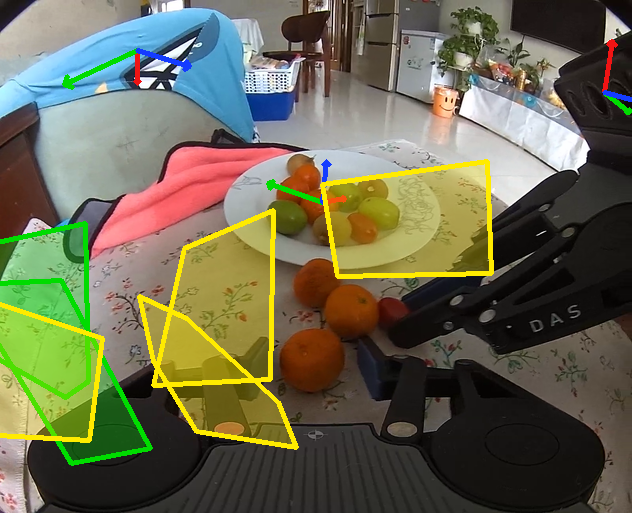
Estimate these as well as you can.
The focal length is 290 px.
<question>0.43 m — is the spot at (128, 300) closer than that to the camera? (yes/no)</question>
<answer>yes</answer>
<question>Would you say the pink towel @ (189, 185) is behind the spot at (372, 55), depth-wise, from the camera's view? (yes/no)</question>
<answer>no</answer>
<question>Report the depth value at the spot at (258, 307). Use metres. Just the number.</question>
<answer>0.192</answer>
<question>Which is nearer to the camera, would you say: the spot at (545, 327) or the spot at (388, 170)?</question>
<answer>spot at (545, 327)</answer>
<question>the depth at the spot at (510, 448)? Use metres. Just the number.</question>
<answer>0.044</answer>
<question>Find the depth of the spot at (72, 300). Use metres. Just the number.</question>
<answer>0.194</answer>
